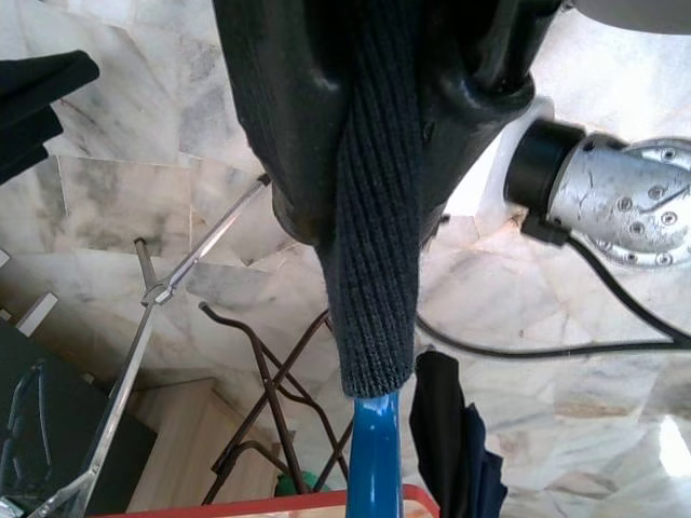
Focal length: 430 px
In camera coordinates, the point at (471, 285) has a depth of 1.206 m.
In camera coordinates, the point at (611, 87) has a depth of 0.847 m.
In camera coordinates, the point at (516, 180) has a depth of 0.250 m.
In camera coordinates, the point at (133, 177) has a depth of 1.044 m.
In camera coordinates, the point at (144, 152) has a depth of 0.998 m.
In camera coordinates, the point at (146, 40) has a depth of 0.846 m.
